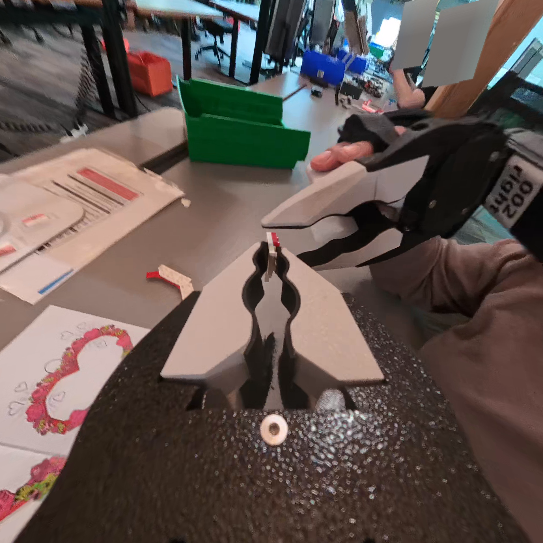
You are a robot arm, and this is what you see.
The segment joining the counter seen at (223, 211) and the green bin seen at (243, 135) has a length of 190mm.
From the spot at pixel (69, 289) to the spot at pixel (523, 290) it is 526mm.
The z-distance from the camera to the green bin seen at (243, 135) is 495mm.
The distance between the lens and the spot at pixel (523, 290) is 249mm.
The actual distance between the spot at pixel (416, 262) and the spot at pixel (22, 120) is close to 2691mm.
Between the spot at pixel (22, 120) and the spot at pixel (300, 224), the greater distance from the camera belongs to the spot at pixel (22, 120).
